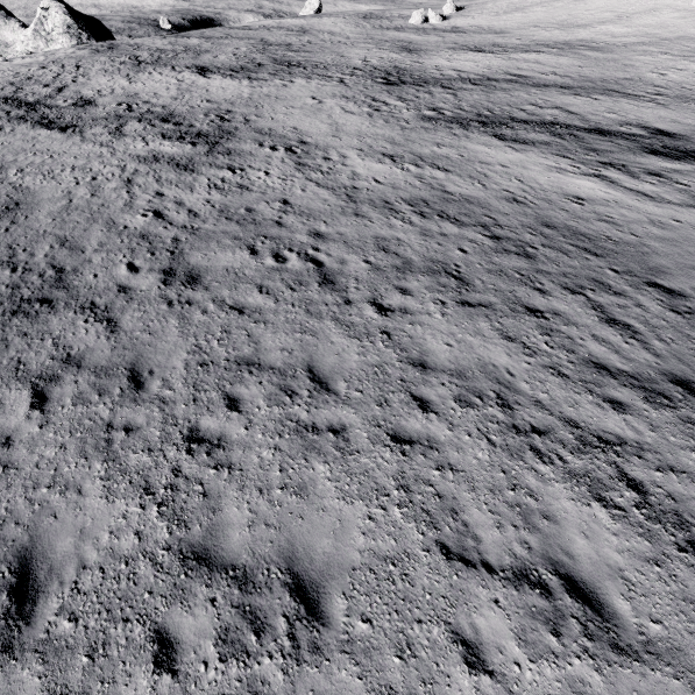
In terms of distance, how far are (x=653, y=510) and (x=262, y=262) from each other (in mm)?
11186

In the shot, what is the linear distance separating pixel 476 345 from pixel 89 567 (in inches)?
345

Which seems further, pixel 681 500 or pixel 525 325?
pixel 525 325

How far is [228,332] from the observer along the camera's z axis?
957cm

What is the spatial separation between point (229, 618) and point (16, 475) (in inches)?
189

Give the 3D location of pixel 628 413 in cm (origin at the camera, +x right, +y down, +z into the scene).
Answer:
(593, 139, 791)

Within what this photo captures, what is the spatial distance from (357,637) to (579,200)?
1757 centimetres

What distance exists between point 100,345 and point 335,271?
6649mm

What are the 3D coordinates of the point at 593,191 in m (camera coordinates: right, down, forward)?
(10.89, -6.92, 16.47)

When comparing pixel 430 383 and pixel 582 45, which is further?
pixel 582 45

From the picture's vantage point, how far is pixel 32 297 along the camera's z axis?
10.5 metres

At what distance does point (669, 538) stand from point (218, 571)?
7263 millimetres

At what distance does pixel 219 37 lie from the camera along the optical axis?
58.0 metres

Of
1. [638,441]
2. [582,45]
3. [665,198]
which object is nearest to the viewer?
[638,441]

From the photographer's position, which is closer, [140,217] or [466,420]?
[466,420]

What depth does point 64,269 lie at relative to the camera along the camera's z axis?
37.8 ft

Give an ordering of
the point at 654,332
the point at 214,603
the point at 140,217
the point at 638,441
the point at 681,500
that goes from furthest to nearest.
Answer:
the point at 140,217 → the point at 654,332 → the point at 638,441 → the point at 681,500 → the point at 214,603

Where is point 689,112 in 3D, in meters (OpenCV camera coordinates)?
(25.18, -17.31, 27.29)

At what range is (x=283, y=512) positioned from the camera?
6.35 meters

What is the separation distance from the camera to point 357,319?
9.99 meters

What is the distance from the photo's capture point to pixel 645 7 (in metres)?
57.2

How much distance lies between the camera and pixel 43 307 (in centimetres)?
1018

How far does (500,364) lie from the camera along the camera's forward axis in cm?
887
